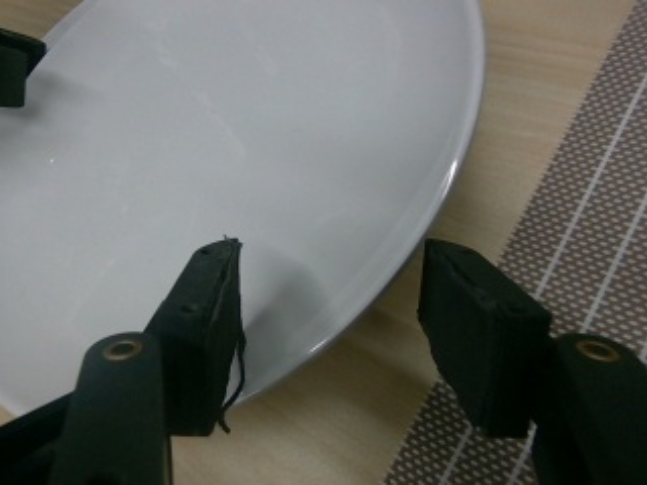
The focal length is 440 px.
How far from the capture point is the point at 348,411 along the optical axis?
124 millimetres

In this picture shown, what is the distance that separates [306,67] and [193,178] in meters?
0.059

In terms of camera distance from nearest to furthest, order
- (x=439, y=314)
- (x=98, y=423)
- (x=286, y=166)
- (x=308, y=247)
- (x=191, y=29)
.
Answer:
(x=98, y=423) < (x=439, y=314) < (x=308, y=247) < (x=286, y=166) < (x=191, y=29)

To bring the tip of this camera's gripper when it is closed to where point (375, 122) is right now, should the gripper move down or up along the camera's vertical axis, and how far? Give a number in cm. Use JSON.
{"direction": "up", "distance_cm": 4.0}

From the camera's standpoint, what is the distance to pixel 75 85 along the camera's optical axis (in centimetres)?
19.3

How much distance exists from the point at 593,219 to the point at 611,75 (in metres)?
0.049

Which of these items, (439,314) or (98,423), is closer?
(98,423)

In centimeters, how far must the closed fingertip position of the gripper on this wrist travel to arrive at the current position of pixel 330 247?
0.6

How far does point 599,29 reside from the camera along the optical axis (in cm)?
14.7

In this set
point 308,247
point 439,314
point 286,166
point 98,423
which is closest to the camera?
point 98,423

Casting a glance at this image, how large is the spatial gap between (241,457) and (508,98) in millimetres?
140

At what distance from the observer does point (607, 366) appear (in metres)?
0.064

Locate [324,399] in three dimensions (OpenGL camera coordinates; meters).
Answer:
(0.000, -0.045, -0.127)

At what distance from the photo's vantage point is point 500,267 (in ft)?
0.418

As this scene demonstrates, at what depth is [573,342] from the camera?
68 mm

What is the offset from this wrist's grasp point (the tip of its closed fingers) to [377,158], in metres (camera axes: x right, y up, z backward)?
(0.013, 0.028, -0.004)

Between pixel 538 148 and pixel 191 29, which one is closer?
pixel 538 148

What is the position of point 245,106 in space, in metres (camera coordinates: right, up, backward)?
(-0.030, 0.052, -0.166)

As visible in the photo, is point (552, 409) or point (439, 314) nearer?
point (552, 409)

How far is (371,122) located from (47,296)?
13.6cm

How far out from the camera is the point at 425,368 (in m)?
0.123

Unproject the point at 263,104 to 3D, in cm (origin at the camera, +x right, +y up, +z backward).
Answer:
(-2.2, 5.2, -16.3)

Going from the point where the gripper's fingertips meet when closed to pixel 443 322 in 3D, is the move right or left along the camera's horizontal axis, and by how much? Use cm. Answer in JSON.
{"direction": "right", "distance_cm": 2.2}

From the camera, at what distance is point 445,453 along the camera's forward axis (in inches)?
4.47

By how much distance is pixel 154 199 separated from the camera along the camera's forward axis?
16.9cm

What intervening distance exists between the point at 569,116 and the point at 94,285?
0.172 m

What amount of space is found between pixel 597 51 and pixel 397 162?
0.286 ft
